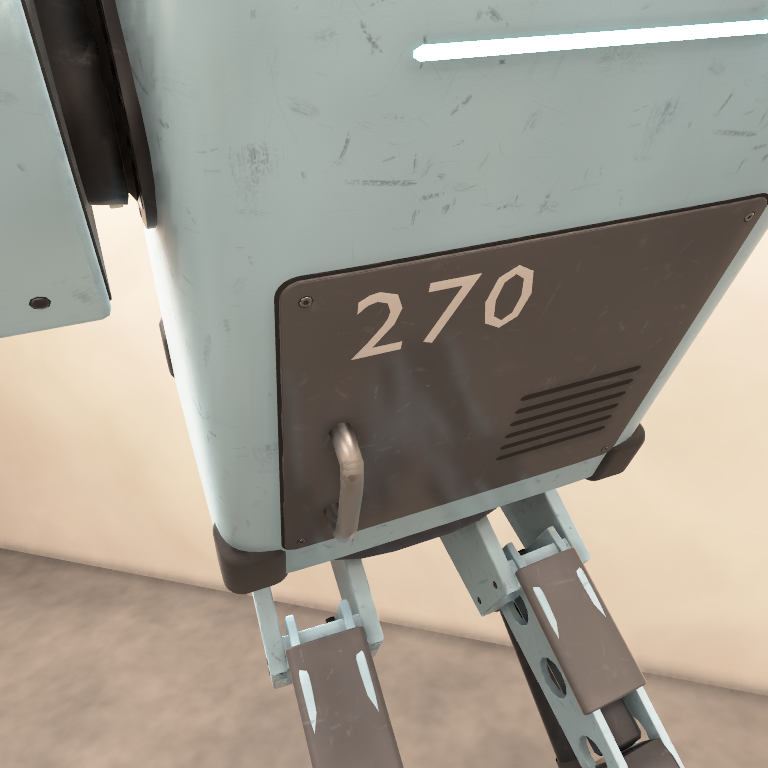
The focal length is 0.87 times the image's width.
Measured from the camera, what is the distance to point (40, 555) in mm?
1977

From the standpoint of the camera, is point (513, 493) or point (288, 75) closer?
point (288, 75)

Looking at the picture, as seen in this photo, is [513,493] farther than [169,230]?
Yes

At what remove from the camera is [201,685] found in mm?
1400

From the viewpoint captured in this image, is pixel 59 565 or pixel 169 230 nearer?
pixel 169 230

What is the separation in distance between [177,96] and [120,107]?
0.041 metres

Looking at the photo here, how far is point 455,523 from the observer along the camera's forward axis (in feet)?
1.968

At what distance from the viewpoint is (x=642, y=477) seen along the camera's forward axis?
1.161 m

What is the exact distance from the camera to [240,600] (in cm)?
165.9

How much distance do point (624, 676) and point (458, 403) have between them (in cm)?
33.8

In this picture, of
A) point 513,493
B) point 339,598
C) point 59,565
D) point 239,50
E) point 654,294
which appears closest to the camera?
point 239,50

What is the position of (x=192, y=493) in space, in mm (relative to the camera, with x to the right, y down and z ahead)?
(-462, 264, 1626)

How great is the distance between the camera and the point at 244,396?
12.43 inches

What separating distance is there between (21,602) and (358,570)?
1560 millimetres

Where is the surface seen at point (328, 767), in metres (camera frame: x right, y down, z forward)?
(-0.041, 0.283, 0.497)

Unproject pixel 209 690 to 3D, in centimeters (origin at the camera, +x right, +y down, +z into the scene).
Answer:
(-35.8, 62.9, 138.4)

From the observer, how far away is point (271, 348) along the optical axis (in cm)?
29.5

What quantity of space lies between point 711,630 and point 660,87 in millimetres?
1198

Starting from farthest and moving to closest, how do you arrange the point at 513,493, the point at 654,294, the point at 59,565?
the point at 59,565
the point at 513,493
the point at 654,294

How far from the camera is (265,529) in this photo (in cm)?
41.8

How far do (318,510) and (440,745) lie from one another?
0.967 m

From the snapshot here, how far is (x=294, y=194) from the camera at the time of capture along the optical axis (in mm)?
238

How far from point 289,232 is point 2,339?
68.20 inches
